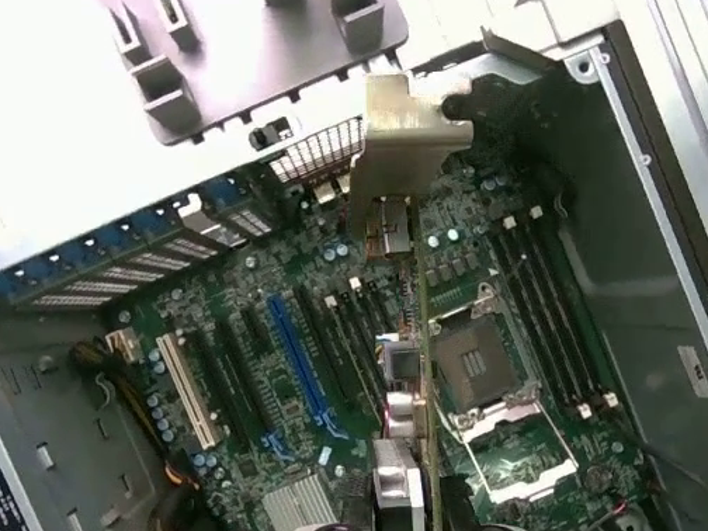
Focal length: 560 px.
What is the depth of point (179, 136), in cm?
41.3
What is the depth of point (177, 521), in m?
0.34
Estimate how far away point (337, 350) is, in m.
0.40
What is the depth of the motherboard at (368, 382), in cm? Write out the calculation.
Real size ≈ 32.0 cm
Endpoints: (168, 447), (587, 312)
Size in the image = √((587 - 168)² + (447 - 312)²) = 440 px
Depth = focal length · real size / size in the image = 560 · 32.0 / 440 = 40.7 cm
